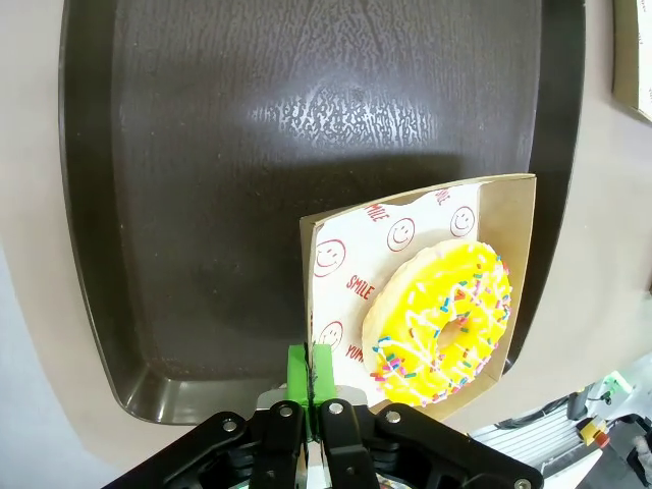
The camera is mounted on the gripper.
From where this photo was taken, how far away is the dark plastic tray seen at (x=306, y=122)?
I'd say 18.1 centimetres.
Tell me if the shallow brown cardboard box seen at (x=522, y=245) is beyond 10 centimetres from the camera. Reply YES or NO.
YES
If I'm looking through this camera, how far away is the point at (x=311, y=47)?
It's roughly 16.6 centimetres from the lens.
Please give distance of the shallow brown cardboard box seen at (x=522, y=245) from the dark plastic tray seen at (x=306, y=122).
Around 13.7 centimetres, point to point.
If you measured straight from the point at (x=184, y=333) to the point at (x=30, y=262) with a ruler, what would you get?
approx 10.7 centimetres
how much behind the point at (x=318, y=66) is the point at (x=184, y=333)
By about 4.0 centimetres.
